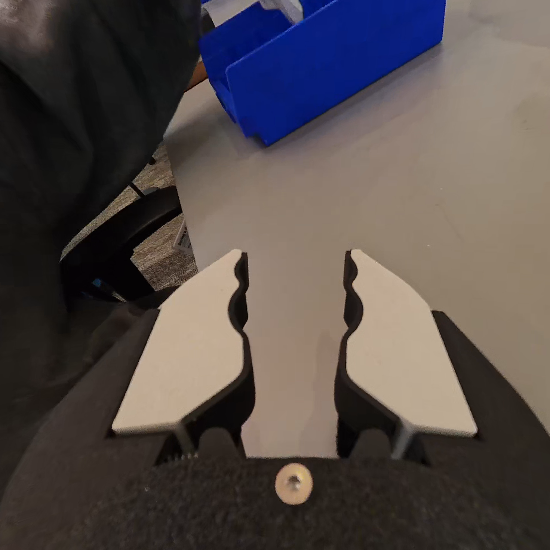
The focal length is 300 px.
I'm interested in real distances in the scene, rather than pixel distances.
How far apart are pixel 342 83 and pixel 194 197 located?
0.236 m

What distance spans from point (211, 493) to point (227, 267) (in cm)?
7.5

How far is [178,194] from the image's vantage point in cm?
42.8

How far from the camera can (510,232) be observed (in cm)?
19.4

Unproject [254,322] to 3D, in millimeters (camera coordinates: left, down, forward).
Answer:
(15, 38, 245)

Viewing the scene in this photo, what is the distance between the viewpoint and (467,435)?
0.189 ft

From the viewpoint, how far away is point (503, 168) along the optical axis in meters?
0.225

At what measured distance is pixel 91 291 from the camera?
478 mm

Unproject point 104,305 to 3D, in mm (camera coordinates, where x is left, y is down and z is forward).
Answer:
(221, 40, 416)

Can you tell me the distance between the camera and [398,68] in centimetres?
38.1

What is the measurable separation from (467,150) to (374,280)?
0.230 meters

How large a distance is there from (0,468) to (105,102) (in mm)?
389

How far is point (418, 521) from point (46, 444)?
0.068m

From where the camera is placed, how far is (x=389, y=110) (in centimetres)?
33.6

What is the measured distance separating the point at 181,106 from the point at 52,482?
725 mm

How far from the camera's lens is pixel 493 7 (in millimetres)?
369

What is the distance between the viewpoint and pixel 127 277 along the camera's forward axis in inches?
20.07

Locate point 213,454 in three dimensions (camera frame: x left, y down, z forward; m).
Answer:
(0.011, 0.033, 0.057)
